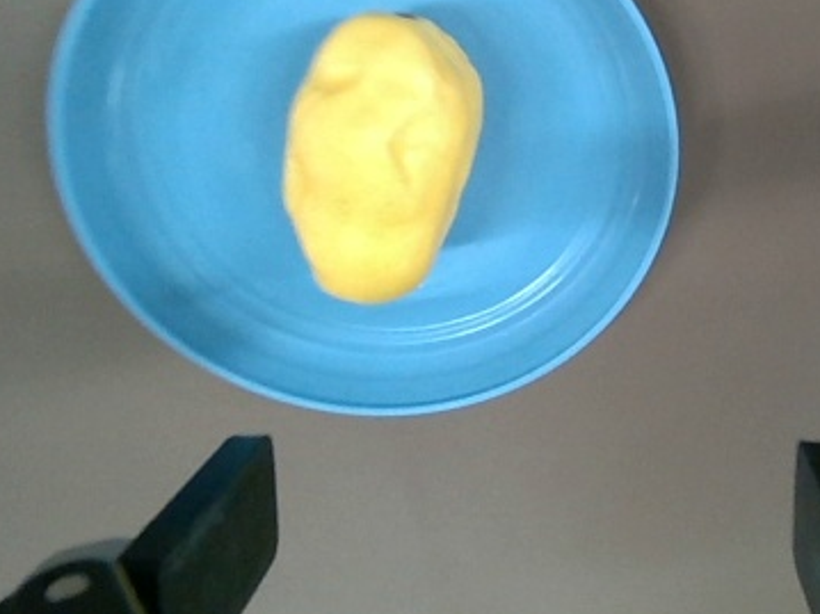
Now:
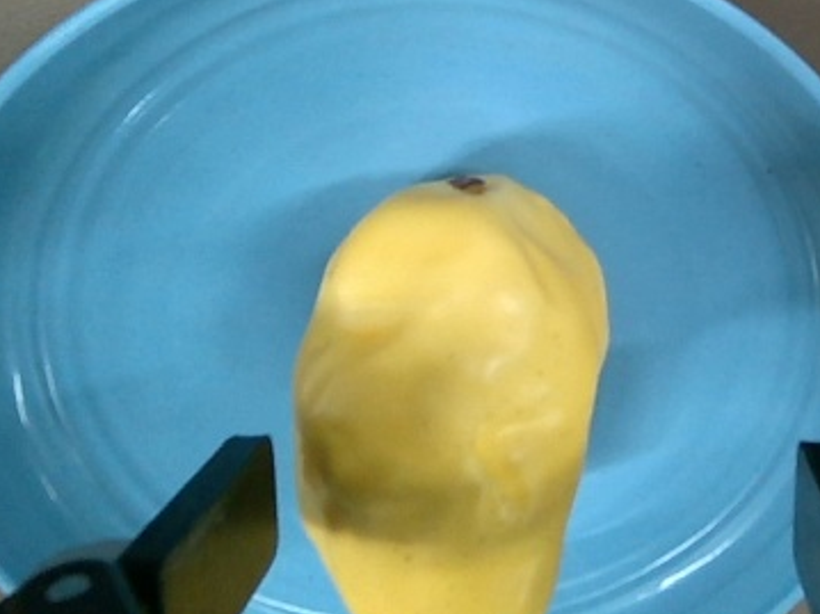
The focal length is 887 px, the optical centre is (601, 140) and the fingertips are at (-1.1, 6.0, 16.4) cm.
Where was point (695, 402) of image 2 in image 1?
[537, 212]
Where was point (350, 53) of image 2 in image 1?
out of view
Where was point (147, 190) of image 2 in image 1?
[208, 13]
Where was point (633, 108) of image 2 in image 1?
out of view
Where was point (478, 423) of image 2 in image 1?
[394, 139]
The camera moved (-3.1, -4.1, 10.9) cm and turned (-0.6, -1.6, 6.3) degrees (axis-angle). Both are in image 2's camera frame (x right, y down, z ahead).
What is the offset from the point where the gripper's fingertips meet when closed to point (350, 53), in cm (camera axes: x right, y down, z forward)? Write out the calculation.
Match in image 1: out of view, so can't triangulate
Depth: about 16.8 cm
Right of the camera = (x - centre x) * depth / focal length = (350 - 601) * 16.8 / 887 = -4.8 cm
Down from the camera = (y - centre y) * depth / focal length = (53 - 140) * 16.8 / 887 = -1.6 cm
From the fingertips = (right, down, depth) - fingertips = (-4.8, -1.6, 16.8) - (-1.1, 6.0, 16.4) = (-3.7, -7.6, 0.4) cm
If I closed now, would that point be between the fingertips? no
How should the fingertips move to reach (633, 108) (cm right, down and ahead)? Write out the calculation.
Match in image 1: out of view, so can't triangulate
Depth: about 17.7 cm
Right of the camera = (x - centre x) * depth / focal length = (633 - 601) * 17.7 / 887 = 0.6 cm
Down from the camera = (y - centre y) * depth / focal length = (108 - 140) * 17.7 / 887 = -0.6 cm
From the fingertips = (right, down, depth) - fingertips = (0.6, -0.6, 17.7) - (-1.1, 6.0, 16.4) = (1.7, -6.6, 1.3) cm
If I closed now, would that point be between the fingertips? no
